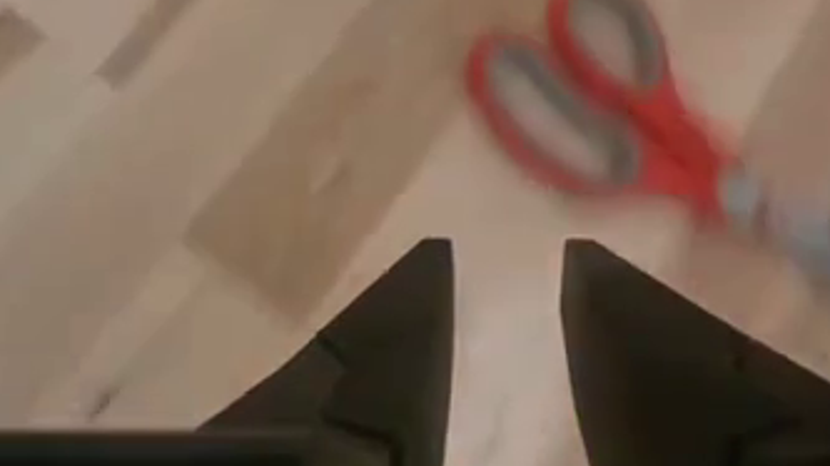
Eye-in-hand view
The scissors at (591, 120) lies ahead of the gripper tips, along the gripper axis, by 17.0 cm.
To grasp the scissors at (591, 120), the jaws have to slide right.
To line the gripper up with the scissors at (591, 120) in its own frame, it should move 4.5 cm to the right and 4.0 cm down.
